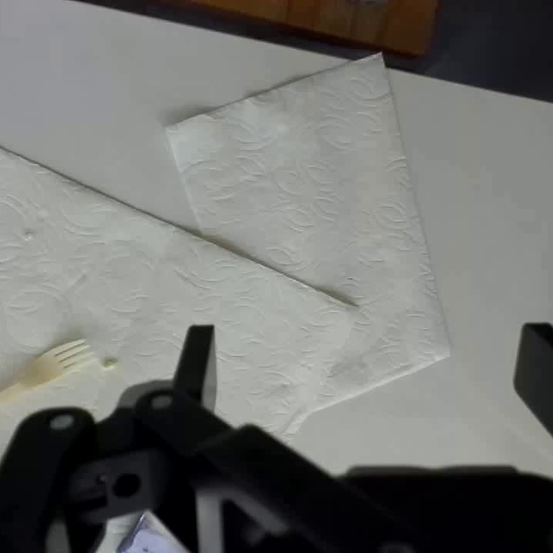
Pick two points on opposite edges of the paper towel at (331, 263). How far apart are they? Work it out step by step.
Real size: about 27.5 cm
Opposite edges: (272, 90), (374, 385)
Apparent size = sqrt((374 - 272)^2 + (385 - 90)^2) = 312 px
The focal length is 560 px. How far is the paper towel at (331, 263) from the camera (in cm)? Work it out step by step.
Depth = focal length * real size / apparent size = 560 * 27.5 / 312 = 49.4 cm
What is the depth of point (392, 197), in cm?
47.4
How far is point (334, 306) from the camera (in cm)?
48.9
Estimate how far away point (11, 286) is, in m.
0.432
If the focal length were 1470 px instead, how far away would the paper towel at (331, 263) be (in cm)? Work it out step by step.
Depth = focal length * real size / apparent size = 1470 * 27.5 / 312 = 129.6 cm
